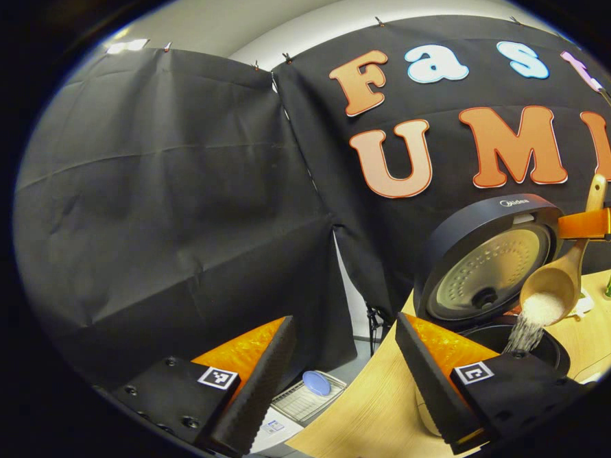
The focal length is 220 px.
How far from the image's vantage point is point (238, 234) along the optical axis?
668 mm

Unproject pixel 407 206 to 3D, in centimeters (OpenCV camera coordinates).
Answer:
(38.6, -10.0, 76.4)

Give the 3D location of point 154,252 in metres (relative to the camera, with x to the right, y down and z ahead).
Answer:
(-0.386, 0.067, 0.459)

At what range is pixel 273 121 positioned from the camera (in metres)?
0.883

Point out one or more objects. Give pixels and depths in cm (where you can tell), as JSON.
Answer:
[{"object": "pot", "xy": [540, 351]}, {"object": "rice cooker", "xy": [487, 265], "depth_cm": 20.6}, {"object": "wooden spoon", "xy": [553, 291]}]

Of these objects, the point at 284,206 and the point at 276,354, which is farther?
the point at 284,206

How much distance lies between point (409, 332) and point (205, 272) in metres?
0.567

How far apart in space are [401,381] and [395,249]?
0.670 meters

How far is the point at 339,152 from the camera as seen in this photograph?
0.915m

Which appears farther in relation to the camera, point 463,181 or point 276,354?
point 463,181

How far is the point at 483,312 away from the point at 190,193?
2.503 feet

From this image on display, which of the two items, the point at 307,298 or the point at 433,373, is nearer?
the point at 433,373

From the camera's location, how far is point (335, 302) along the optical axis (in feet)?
3.647

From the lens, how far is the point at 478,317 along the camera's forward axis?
0.273 m

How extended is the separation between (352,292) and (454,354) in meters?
1.191

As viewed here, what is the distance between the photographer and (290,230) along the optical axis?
842 mm

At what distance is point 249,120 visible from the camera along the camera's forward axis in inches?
30.47

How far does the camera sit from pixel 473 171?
518mm
